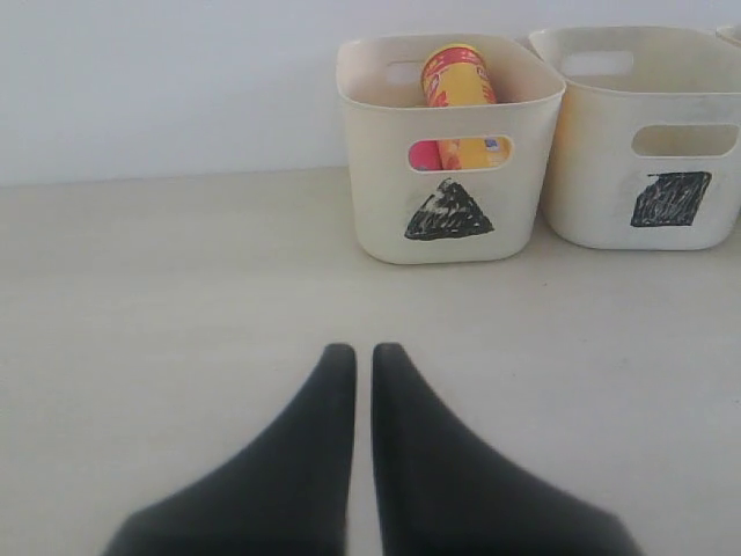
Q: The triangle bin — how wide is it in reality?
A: Approx. 16.0 centimeters
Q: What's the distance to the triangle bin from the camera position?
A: Approx. 47.9 centimeters
